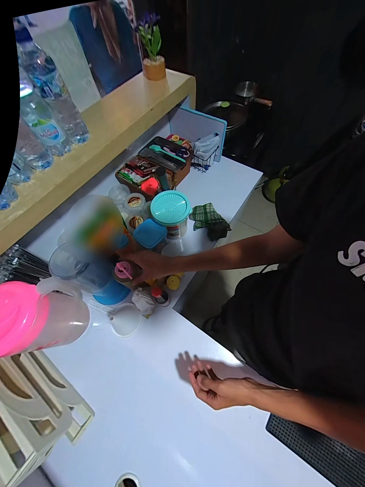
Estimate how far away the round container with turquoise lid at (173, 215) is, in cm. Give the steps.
Endpoints: (171, 190), (171, 240)
True size ~ 18.7 cm
Size in pixels = 240 - 190 = 50 px
Focal length ~ 180 px
Depth = focal length * true size / size in pixels = 180 * 18.7 / 50 = 67.3 cm
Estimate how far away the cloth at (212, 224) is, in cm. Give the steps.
Endpoints: (195, 206), (222, 238)
True size ~ 16.9 cm
Size in pixels = sqrt((222 - 195)**2 + (238 - 206)**2) = 42 px
Depth = focal length * true size / size in pixels = 180 * 16.9 / 42 = 72.4 cm
